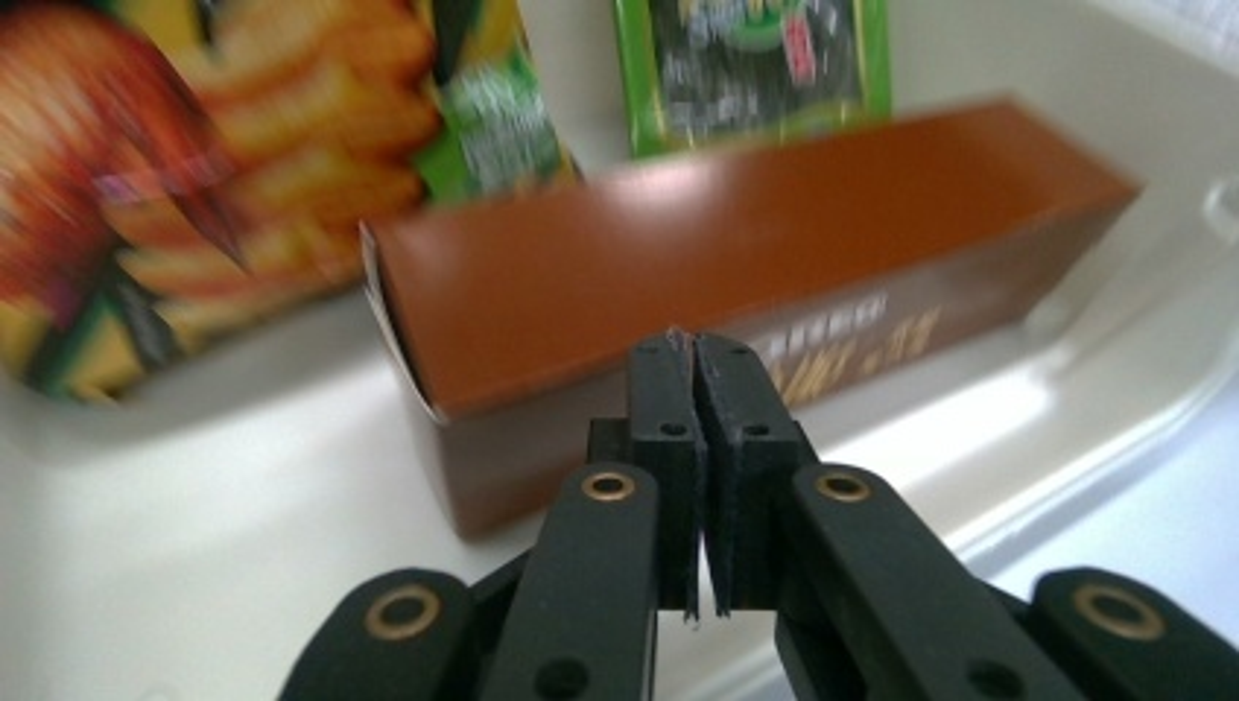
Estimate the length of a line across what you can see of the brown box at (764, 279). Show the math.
True span ≈ 6.4 cm
Opposite edges: (726, 153), (802, 402)
Span in the image = √((802 − 726)² + (402 − 153)²) = 260 px
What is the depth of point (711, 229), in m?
0.132
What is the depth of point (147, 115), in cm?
11.6
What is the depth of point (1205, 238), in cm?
15.5
